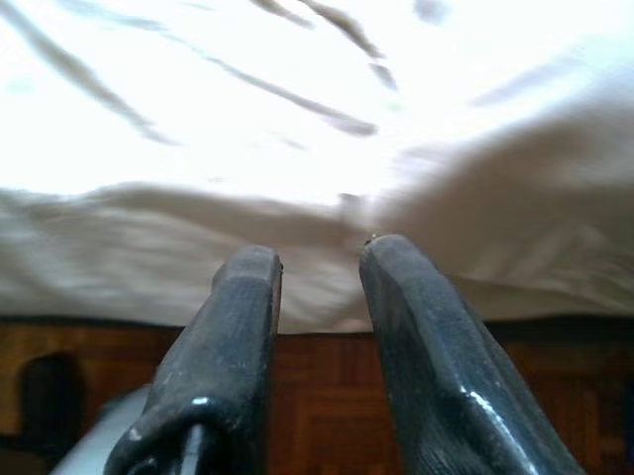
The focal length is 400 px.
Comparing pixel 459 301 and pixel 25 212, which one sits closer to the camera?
pixel 459 301

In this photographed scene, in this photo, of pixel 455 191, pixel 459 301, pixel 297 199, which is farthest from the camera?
pixel 297 199

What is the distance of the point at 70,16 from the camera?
0.222 meters

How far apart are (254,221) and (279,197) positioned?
20 millimetres

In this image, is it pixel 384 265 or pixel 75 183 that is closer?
pixel 384 265

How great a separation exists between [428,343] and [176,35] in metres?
0.229

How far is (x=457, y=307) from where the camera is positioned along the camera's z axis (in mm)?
65

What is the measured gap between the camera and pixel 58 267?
233 millimetres

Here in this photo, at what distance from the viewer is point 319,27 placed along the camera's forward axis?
0.734 feet

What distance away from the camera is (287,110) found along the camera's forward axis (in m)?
0.220

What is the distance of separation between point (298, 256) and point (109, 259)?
0.112 m

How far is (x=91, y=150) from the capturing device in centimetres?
21.6

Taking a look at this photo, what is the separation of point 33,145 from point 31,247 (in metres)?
0.058

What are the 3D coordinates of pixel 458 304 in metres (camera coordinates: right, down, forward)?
(0.023, 0.012, 0.065)

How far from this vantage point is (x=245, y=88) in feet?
0.725

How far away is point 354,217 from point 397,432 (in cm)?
13.8

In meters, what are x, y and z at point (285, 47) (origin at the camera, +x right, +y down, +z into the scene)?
(-0.017, -0.104, 0.223)

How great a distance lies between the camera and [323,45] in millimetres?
223

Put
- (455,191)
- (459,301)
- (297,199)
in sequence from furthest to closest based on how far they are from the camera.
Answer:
(297,199) → (455,191) → (459,301)

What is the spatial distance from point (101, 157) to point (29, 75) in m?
0.064

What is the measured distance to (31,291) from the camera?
24.2cm

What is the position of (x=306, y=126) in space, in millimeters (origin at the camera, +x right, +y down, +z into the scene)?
(-6, -58, 219)
